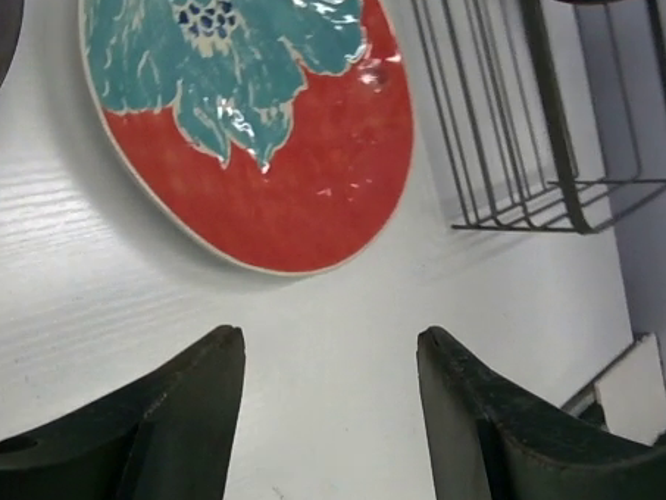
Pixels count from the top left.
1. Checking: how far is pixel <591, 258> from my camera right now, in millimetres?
616mm.
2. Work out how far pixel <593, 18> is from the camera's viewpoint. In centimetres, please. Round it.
70cm.
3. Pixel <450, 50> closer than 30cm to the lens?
No.
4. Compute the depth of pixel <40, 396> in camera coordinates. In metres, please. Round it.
0.24m.
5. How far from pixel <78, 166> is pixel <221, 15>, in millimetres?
113mm.
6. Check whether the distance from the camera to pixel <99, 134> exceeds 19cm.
Yes.
